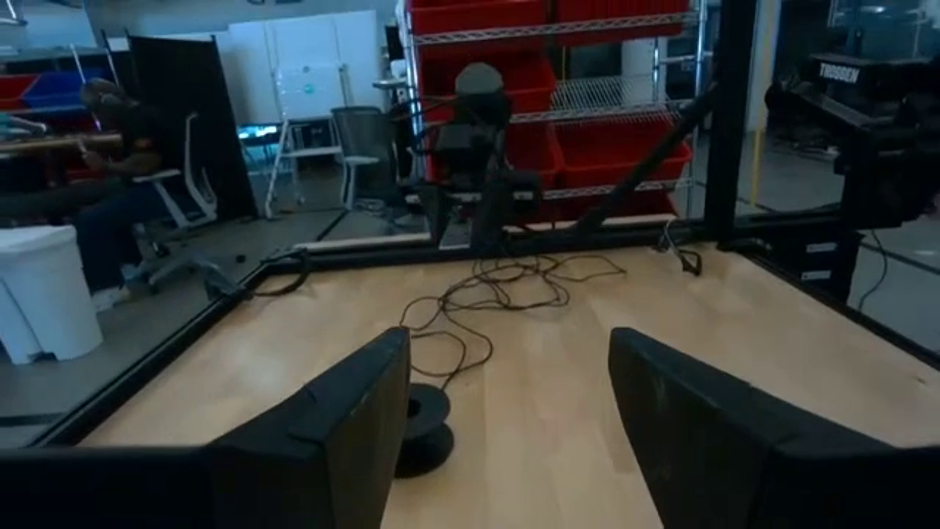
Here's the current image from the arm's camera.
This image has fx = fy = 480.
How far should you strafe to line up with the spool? Around 4.8 cm to the left.
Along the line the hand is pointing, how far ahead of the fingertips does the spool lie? 17.8 cm more.
